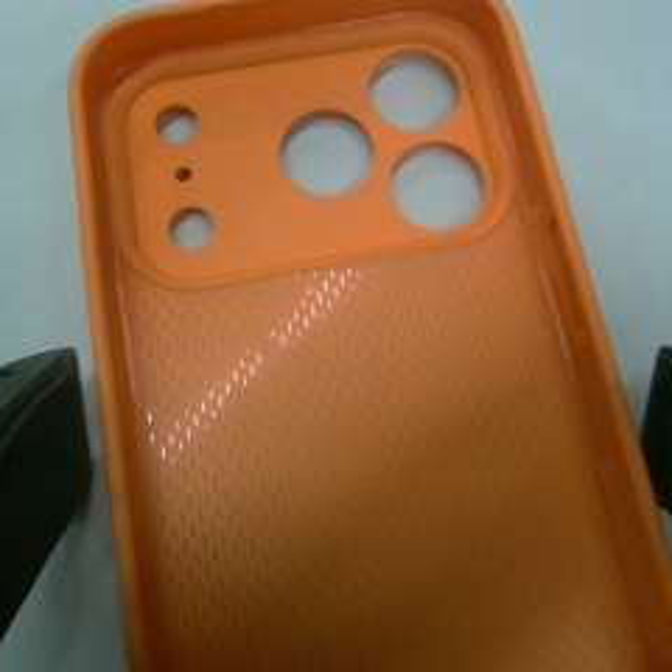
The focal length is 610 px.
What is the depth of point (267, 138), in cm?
10.8
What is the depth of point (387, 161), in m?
0.108
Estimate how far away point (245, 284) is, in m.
0.102
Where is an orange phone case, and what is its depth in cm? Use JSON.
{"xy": [368, 407], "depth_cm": 9.8}
